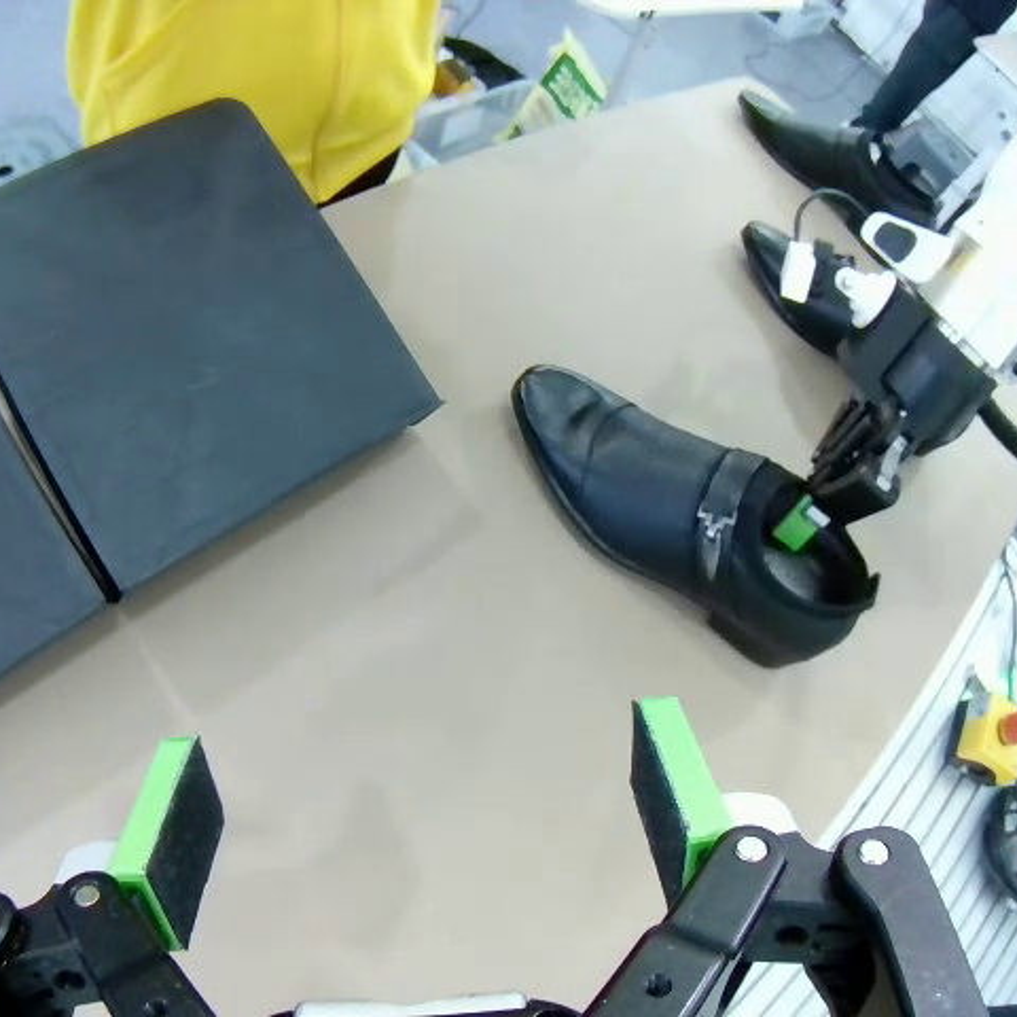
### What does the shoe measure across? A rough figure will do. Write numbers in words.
Ten centimetres.

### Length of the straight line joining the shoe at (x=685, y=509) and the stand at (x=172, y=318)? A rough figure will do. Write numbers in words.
Thirty-two centimetres.

